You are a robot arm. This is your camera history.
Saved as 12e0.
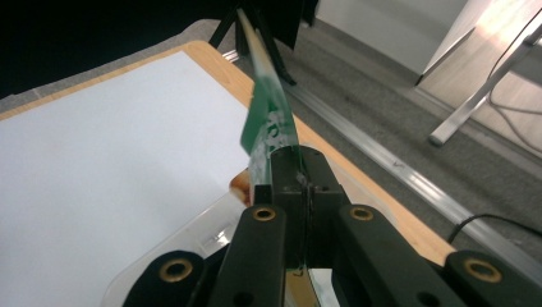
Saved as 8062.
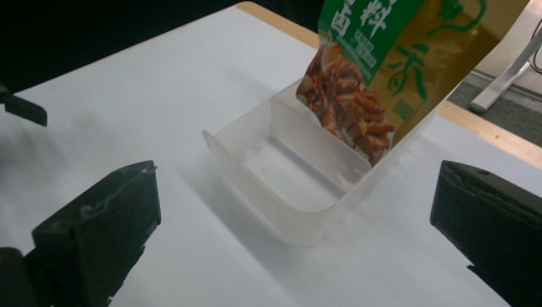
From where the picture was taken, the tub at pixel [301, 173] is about 0.311 metres away.
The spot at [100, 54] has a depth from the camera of 1.011 metres.
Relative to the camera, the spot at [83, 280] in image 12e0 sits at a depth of 0.277 metres.
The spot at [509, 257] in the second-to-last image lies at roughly 1.014 metres from the camera.
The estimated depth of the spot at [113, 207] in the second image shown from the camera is 0.064 metres.
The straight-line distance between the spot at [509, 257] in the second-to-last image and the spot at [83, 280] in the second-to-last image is 1.319 metres.
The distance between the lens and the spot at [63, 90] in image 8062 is 0.416 metres.
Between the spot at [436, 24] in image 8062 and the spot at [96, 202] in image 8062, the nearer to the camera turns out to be the spot at [96, 202] in image 8062.
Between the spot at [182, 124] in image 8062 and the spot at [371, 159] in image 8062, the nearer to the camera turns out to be the spot at [371, 159] in image 8062.
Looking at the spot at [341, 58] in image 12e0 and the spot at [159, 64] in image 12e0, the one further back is the spot at [341, 58] in image 12e0.
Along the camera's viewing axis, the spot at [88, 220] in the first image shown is 0.313 metres out.
